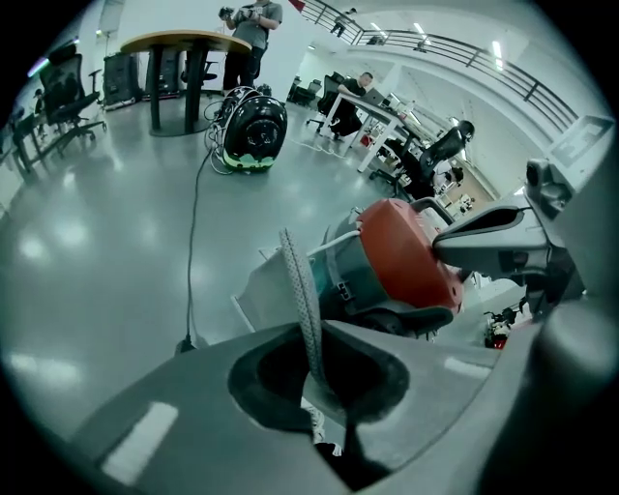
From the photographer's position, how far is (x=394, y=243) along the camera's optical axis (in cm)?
14.7

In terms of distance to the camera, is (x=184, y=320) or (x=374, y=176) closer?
(x=184, y=320)

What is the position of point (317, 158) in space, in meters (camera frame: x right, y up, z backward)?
(0.065, 0.874, -1.274)

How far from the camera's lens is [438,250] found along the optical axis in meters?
0.115

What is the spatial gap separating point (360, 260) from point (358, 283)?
3.0 centimetres

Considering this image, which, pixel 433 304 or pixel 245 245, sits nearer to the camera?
pixel 433 304

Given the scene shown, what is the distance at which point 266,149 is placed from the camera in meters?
0.631

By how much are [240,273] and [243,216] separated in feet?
0.843

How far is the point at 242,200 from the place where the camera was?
62.2 centimetres

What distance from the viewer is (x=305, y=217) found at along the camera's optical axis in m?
0.725

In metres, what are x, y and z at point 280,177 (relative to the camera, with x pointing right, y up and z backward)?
(-0.185, 0.441, -0.841)

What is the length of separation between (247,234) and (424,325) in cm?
57.4

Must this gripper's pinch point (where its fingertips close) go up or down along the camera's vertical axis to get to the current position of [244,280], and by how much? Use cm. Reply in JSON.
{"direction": "down", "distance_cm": 5.3}

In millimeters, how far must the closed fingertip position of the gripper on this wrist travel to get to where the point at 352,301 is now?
89

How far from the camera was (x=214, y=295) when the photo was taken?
386mm

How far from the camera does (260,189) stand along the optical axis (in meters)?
0.712

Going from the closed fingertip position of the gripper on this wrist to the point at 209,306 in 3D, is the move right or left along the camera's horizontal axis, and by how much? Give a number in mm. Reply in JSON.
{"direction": "left", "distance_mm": 307}

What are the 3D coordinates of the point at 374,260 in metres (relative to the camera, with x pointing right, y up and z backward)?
(0.076, -0.014, -0.165)

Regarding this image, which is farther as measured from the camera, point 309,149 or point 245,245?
point 309,149

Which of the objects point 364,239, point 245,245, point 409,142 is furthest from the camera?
point 409,142

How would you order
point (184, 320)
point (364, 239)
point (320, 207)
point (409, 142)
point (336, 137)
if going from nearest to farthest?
point (364, 239) → point (184, 320) → point (320, 207) → point (409, 142) → point (336, 137)

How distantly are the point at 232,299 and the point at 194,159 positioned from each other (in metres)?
0.851

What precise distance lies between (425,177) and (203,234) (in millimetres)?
1887

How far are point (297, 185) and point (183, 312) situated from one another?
84.1 centimetres

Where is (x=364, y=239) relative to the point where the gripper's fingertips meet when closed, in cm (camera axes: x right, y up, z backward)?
(5.9, 6.5, -6.9)

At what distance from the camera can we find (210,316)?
1.149 ft

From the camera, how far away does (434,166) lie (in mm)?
1126
